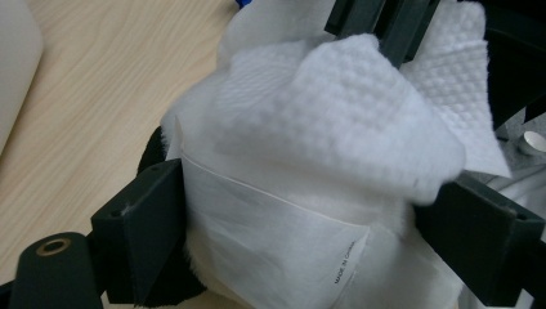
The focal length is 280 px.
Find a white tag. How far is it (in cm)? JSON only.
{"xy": [281, 252], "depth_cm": 9.0}
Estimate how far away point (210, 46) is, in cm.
29.8
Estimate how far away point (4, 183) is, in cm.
18.9
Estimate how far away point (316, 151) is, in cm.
7.7
